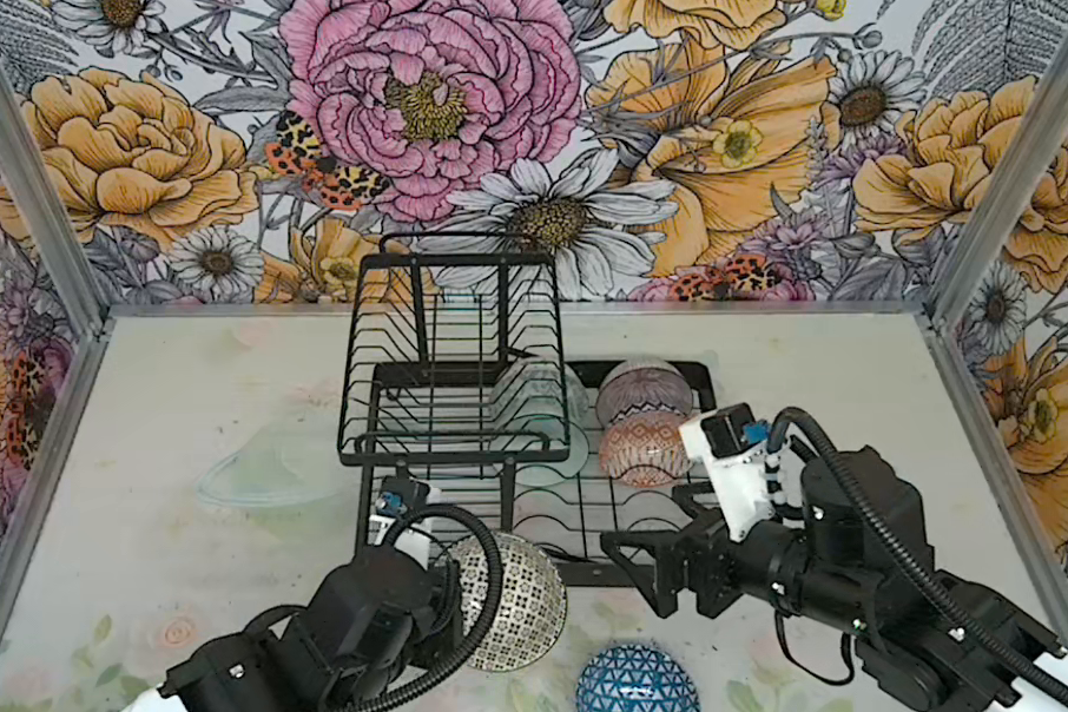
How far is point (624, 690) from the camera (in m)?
0.888
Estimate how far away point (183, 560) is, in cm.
99.5
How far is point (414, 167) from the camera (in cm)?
110.4
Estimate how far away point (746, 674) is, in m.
0.906
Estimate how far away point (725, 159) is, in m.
1.100
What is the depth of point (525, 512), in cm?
102.8
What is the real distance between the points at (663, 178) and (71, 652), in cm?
86.3
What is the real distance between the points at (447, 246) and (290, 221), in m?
0.208
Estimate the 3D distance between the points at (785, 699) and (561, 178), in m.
0.649
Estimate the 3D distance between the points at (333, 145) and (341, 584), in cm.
67.9
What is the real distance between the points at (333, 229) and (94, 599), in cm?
53.2
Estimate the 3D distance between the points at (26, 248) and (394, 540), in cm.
74.6
